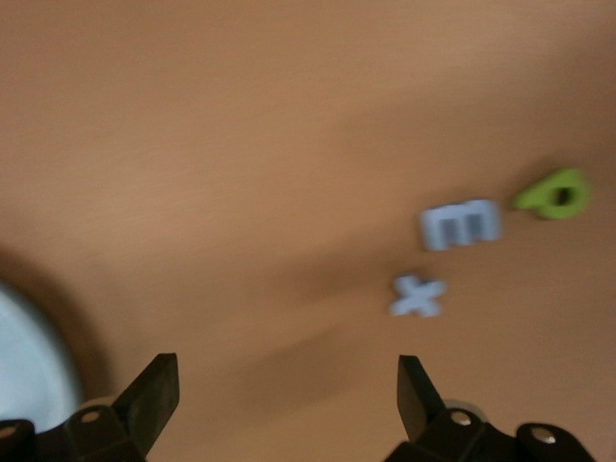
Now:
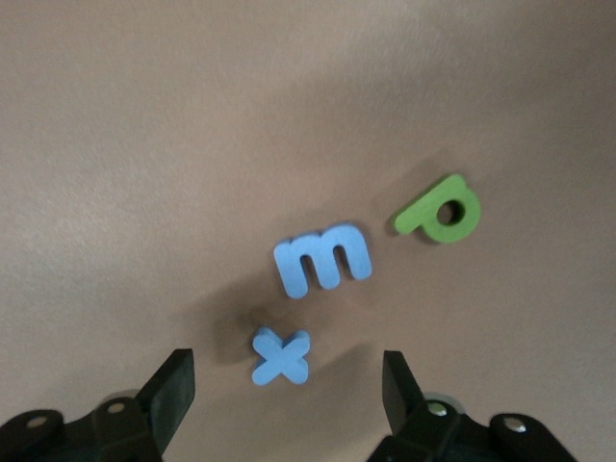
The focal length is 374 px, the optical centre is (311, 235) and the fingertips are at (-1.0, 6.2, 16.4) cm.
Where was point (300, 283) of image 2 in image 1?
[440, 239]
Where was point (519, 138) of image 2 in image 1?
out of view
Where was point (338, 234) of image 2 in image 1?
[473, 206]
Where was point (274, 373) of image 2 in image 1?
[408, 308]
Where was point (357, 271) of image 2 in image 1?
[488, 234]
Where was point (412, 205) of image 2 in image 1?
[529, 190]
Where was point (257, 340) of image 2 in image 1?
[397, 280]
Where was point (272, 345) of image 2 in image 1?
[411, 285]
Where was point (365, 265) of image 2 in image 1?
[493, 229]
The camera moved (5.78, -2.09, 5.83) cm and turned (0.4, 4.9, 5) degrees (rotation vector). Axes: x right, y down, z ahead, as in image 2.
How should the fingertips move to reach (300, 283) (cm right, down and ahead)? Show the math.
Same point in image 1: (440, 239)
Lens distortion: small
Without the rotation = (440, 239) rotated by (-0.4, -4.9, -5) degrees = (405, 232)
Disparity in x = 405 − 300 = 105 px
Pixels from centre = 405 − 311 = 94 px
Depth = (focal length × move right − pixels from centre × move ahead) ÷ disparity = (374 × 5.78 − 94 × 5.83) ÷ 105 = (2161.72 − 548.02) ÷ 105 = 1613.7 ÷ 105 = 15.4 cm
Right of the camera = (x − centre x) × depth ÷ focal length = (300 − 311) × 15.4 ÷ 374 = -0.5 cm
Down from the camera = (y − centre y) × depth ÷ focal length = (283 − 235) × 15.4 ÷ 374 = 2.0 cm
Offset = (right, down, depth) − fingertips = (-0.5, 2.0, 15.4) − (-1.0, 6.2, 16.4) = (0.5, -4.2, -1.0) cm
If I closed now, would that point be between the fingertips? no
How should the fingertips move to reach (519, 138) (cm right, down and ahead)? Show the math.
Same point in image 1: out of view, so can't triangulate
Depth ≈ 14.9 cm
Right of the camera = (x − centre x) × depth ÷ focal length = (519 − 311) × 14.9 ÷ 374 = 8.3 cm
Down from the camera = (y − centre y) × depth ÷ focal length = (138 − 235) × 14.9 ÷ 374 = -3.9 cm
Offset = (right, down, depth) − fingertips = (8.3, -3.9, 14.9) − (-1.0, 6.2, 16.4) = (9.3, -10.1, -1.5) cm
If I closed now, would that point be between the fingertips? no
